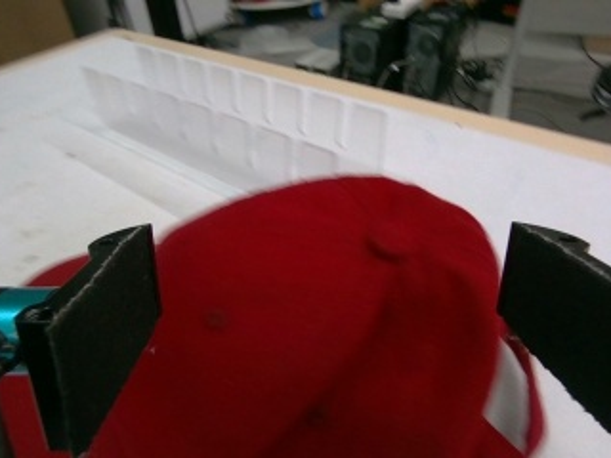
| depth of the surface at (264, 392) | 5.1 inches. |
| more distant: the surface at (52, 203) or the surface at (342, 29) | The surface at (342, 29). |
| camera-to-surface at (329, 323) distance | 5.3 inches. |
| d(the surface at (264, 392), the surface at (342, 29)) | 67.4 inches. |
